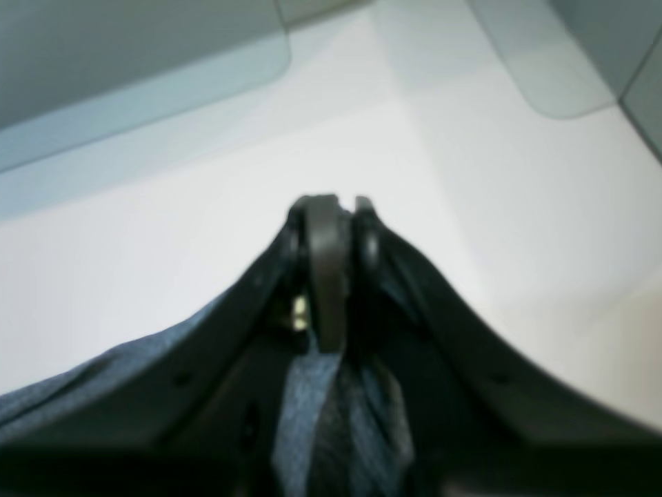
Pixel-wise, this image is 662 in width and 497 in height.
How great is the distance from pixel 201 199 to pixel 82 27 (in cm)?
20.1

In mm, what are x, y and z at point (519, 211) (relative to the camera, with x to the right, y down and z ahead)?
(142, -28, 279)

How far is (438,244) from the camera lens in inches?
11.08

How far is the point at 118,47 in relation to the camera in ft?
1.26

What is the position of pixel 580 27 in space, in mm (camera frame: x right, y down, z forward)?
(212, -187, 310)

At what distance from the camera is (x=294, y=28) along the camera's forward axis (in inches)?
16.20

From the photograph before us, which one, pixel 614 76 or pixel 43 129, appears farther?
pixel 43 129

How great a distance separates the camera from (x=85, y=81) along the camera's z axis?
402mm

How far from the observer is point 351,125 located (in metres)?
0.34

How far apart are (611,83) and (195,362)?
37.2 centimetres

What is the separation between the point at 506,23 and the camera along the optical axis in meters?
0.35

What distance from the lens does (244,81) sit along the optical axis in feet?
1.28

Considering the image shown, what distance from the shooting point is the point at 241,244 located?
12.37 inches

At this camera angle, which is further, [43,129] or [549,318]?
[43,129]

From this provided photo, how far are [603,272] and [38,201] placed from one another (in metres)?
0.48

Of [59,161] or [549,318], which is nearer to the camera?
[549,318]

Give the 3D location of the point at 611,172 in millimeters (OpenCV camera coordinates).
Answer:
(212, -58, 276)

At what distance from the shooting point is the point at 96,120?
1.325 ft

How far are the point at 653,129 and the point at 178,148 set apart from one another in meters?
0.40

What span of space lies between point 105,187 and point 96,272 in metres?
0.09

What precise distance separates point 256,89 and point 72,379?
300 millimetres
